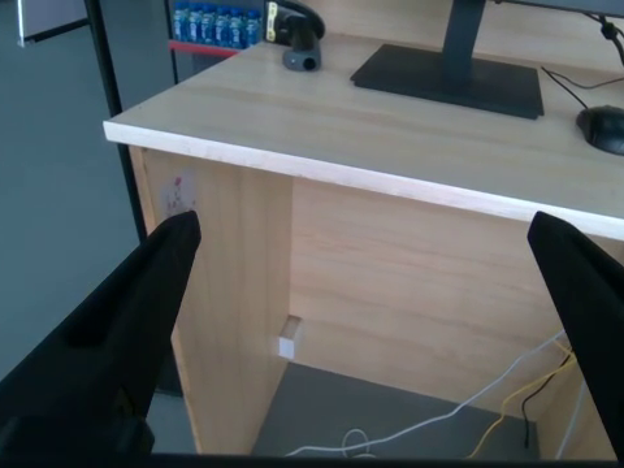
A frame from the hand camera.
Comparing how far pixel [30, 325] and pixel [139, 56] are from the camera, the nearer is pixel [30, 325].
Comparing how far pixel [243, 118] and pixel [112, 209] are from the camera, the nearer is pixel [243, 118].
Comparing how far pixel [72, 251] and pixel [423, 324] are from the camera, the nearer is pixel [423, 324].
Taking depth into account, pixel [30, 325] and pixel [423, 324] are four feet apart.
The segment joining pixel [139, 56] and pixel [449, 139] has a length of nine feet.
